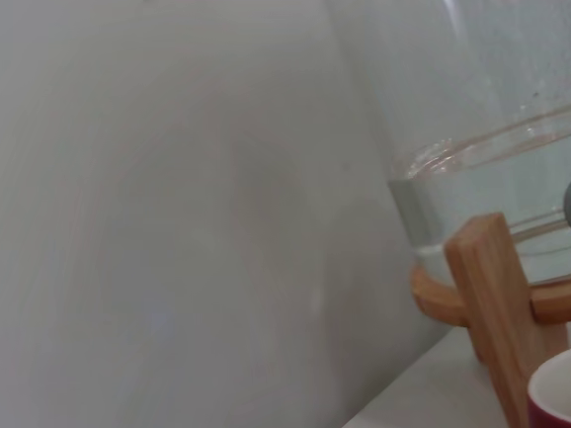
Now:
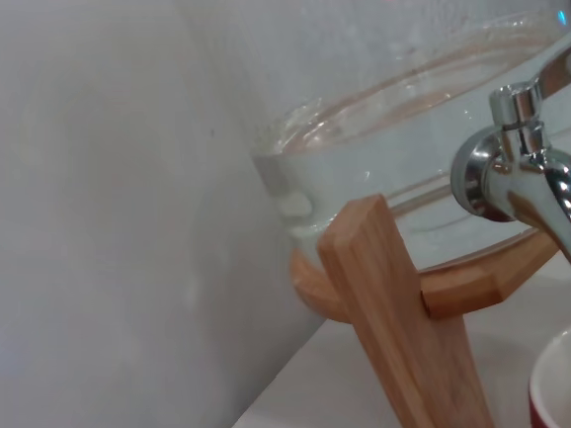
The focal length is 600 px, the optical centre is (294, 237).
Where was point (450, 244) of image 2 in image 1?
[560, 264]
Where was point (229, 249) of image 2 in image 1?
[350, 271]
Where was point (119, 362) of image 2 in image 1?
[253, 352]
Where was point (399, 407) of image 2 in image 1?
[505, 394]
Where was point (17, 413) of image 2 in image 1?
[173, 380]
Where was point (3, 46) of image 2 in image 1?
[195, 87]
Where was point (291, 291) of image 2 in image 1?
[402, 317]
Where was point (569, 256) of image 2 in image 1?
out of view
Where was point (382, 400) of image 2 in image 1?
[484, 417]
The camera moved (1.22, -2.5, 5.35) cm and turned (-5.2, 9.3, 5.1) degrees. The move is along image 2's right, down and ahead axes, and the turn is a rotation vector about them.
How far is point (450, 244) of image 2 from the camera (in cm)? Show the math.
Same point in image 1: (560, 264)
Lens distortion: small
Without the rotation = (560, 264) rotated by (5.2, -9.3, -5.1) degrees = (450, 191)
Disparity in y = 191 − 244 = -53 px
Pixels from centre = 191 − 237 = -46 px
Depth = (focal length × move down − pixels from centre × move ahead) / disparity = (600 × (-2.5) − (-46) × 5.35) / (-53) = (-1500 − (-246.1)) / (-53) = -1253.9 / (-53) = 23.7 cm
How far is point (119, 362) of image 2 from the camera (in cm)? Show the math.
Same point in image 1: (253, 352)
Lens distortion: small
Without the rotation = (253, 352) rotated by (5.2, -9.3, -5.1) degrees = (163, 306)
Disparity in y = 306 − 362 = -56 px
Pixels from centre = 306 − 237 = 69 px
Depth = (focal length × move down − pixels from centre × move ahead) / disparity = (600 × (-2.5) − 69 × 5.35) / (-56) = (-1500 − 369.15) / (-56) = -1869.15 / (-56) = 33.4 cm
